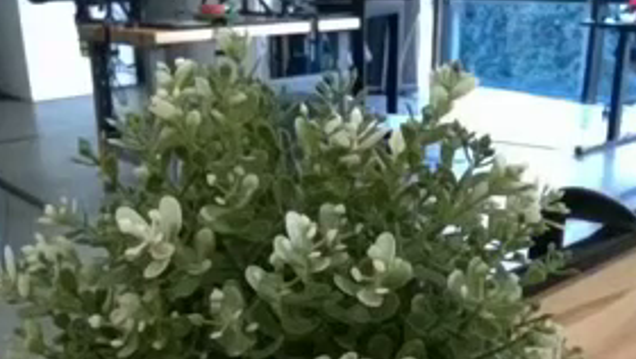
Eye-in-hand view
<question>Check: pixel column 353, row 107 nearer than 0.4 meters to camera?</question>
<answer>Yes</answer>
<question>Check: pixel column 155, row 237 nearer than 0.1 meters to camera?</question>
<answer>No</answer>
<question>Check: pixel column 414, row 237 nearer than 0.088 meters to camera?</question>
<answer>No</answer>
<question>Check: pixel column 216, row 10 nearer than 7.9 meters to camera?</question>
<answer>Yes</answer>
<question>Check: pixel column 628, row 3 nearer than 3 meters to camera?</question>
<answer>No</answer>
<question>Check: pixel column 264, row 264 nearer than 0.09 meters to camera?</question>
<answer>No</answer>
